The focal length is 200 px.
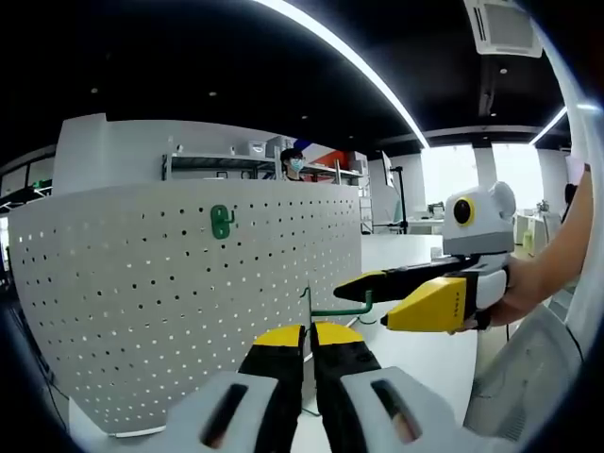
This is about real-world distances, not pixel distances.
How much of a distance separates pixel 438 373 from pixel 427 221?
11.183 feet

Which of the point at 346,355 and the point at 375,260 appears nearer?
the point at 346,355

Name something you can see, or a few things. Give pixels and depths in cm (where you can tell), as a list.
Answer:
- thin green hook [334,312]
- matt white perforated panel [170,302]: 19.4 cm

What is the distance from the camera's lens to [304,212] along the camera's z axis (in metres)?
0.362

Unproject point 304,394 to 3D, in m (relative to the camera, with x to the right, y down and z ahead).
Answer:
(0.000, 0.297, 0.275)

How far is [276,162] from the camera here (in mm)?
2607

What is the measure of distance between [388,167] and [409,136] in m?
3.302

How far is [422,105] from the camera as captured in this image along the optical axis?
9.285 ft

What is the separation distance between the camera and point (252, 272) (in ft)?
0.934

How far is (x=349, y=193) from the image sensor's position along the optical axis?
18.86 inches

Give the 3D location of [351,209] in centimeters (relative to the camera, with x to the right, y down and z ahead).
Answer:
(11.7, -5.4, 48.6)

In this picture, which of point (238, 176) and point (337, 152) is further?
point (337, 152)

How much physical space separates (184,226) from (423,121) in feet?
16.380

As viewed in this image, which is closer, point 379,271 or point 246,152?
point 379,271

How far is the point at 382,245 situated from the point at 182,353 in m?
1.519

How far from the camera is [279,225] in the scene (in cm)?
32.1

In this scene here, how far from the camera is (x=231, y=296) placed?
25.9 cm

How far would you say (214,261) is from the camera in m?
0.242
